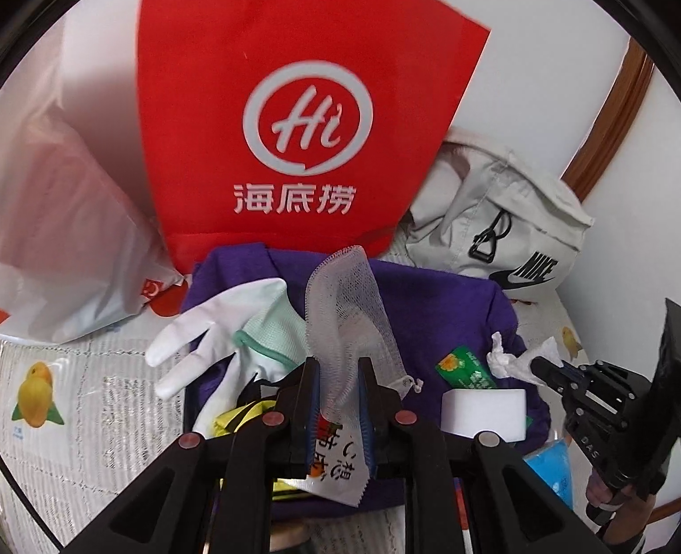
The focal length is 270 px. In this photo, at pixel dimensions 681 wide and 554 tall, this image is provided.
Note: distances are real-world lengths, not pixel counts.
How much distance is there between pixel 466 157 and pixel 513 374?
21.3 cm

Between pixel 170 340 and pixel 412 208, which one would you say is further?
pixel 412 208

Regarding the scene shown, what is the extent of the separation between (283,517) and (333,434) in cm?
6.4

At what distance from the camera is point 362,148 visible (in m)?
0.18

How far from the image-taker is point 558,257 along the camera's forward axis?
0.30 m

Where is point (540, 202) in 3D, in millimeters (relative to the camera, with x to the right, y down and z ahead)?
(230, -90, 246)

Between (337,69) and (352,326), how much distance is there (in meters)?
0.15

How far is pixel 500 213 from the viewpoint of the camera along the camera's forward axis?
251mm

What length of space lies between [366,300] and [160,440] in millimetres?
185

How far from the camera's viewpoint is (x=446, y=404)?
8.08 inches

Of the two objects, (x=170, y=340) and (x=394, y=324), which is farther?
(x=394, y=324)

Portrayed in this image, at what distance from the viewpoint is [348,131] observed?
0.17 meters

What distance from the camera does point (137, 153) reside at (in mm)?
196

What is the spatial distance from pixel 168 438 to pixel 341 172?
0.794 ft

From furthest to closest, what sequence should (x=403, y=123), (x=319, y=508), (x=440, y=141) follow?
1. (x=440, y=141)
2. (x=403, y=123)
3. (x=319, y=508)

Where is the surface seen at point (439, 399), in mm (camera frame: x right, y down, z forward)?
(93, 112, 225)

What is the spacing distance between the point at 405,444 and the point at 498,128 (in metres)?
0.44

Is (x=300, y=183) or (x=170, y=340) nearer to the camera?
(x=170, y=340)

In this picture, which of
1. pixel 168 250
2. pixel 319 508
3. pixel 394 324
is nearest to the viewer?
pixel 319 508

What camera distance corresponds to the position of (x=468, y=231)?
0.27 metres

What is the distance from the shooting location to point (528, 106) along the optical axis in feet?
0.97

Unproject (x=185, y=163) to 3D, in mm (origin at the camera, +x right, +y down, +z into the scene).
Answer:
(-106, -80, 154)

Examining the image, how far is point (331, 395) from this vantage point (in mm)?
122
